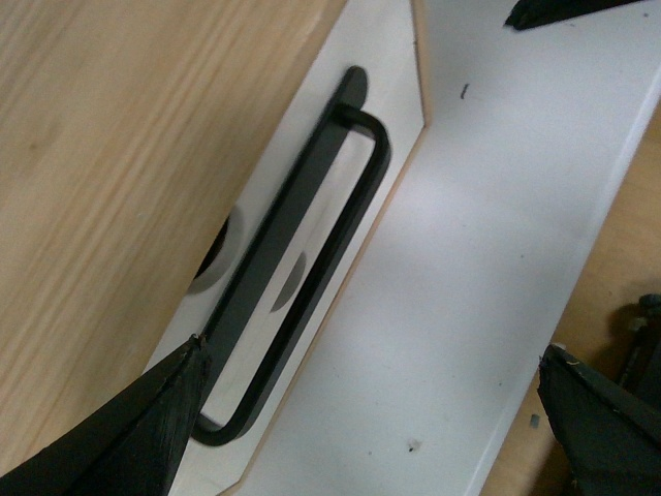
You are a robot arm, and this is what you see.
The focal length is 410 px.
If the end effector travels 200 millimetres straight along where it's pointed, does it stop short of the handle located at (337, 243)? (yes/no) No
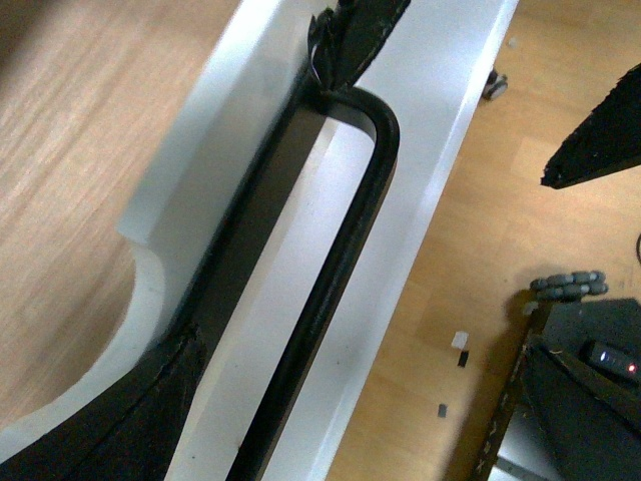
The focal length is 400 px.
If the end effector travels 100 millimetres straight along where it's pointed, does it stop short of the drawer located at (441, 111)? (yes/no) Yes
